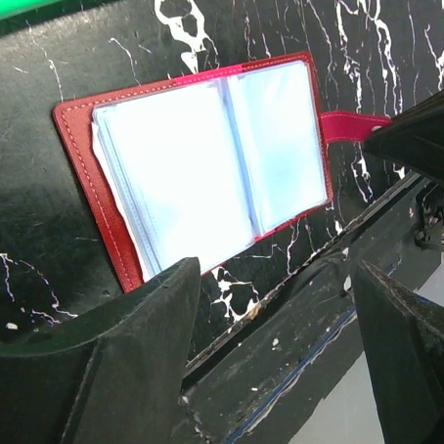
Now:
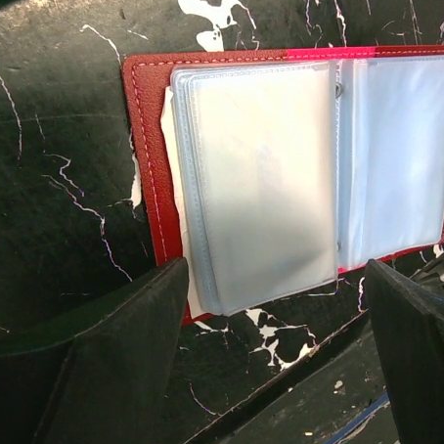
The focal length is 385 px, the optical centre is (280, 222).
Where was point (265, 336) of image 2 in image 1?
[222, 290]
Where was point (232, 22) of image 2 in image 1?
[203, 48]
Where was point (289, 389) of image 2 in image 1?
[239, 344]
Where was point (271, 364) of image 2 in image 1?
[227, 315]
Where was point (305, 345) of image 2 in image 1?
[251, 300]
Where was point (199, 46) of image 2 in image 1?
[182, 61]
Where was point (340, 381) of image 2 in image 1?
[277, 339]
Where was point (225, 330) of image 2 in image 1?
hidden
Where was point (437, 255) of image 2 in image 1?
[338, 233]
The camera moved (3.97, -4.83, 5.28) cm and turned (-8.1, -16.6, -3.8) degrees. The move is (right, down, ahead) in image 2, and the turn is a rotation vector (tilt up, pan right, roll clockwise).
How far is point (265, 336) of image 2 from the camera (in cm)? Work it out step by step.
In image 1: (222, 290)
Lens distortion: small
Without the rotation = (222, 290) rotated by (8.1, 16.6, 3.8) degrees = (332, 234)
Parallax in y = 234 - 336 = -102 px
Pixels from centre = 234 - 222 = 12 px
Depth = (focal length · move down - pixels from centre · move ahead) / parallax = (385 · (-4.83) - 12 · 5.28) / (-102) = (-1859.55 - 63.36) / (-102) = -1922.91 / (-102) = 18.9 cm
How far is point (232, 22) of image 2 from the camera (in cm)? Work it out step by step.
In image 1: (203, 48)
Lens distortion: small
Without the rotation = (203, 48) rotated by (8.1, 16.6, 3.8) degrees = (329, -21)
Parallax in x = 329 - 232 = 97 px
Pixels from centre = 329 - 280 = 49 px
Depth = (focal length · move right - pixels from centre · move ahead) / parallax = (385 · 3.97 - 49 · 5.28) / 97 = (1528.45 - 258.72) / 97 = 1269.73 / 97 = 13.1 cm
